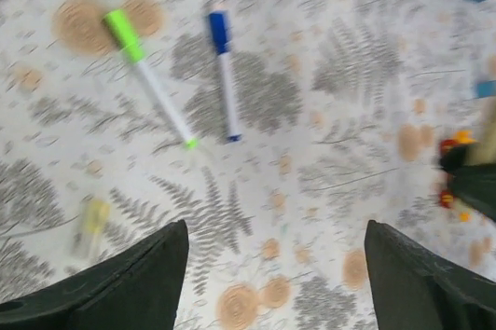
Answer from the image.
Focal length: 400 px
Compared with the fingertips, the green cap @ column 115, row 19 sits off to the side by 111 mm to the left.
The along-axis distance from the fingertips to the green cap @ column 115, row 19 works out to 173 mm.
